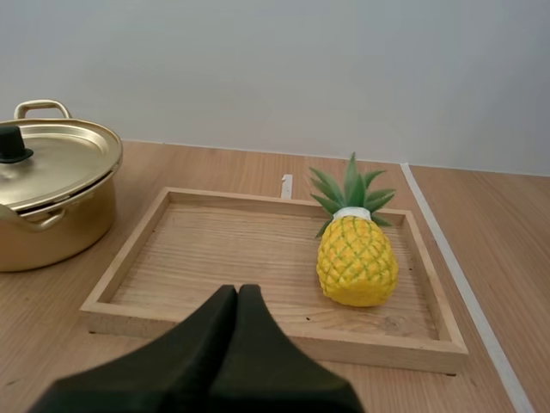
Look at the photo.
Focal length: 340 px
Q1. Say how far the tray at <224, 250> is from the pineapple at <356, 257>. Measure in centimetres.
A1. approx 12.7cm

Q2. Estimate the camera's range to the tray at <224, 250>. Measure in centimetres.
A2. Somewhere near 30.4cm.

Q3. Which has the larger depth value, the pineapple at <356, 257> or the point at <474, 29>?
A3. The point at <474, 29> is further away.

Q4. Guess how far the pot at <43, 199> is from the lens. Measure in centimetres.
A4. It's 24.1cm away.

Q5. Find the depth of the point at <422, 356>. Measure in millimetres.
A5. Estimated at 221mm.

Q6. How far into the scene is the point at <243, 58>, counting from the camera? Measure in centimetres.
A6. Depth: 41.3cm.

